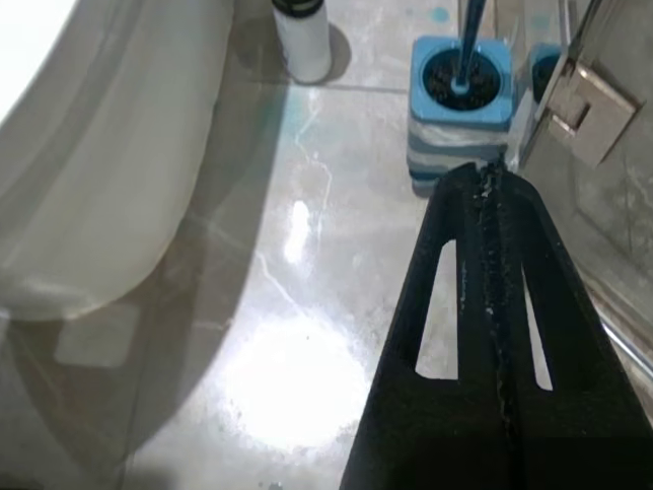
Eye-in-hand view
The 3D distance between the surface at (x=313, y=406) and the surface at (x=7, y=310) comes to 31.1 centimeters.
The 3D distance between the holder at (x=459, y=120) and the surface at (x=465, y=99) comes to 2.3 centimeters.
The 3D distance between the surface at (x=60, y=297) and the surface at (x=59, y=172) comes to 21.5 centimeters.
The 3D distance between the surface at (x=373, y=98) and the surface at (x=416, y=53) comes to 15.0 centimeters.
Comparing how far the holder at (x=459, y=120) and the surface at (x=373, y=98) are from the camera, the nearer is the holder at (x=459, y=120).
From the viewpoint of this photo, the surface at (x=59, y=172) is 44.0 centimeters away.
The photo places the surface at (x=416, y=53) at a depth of 60.3 centimeters.
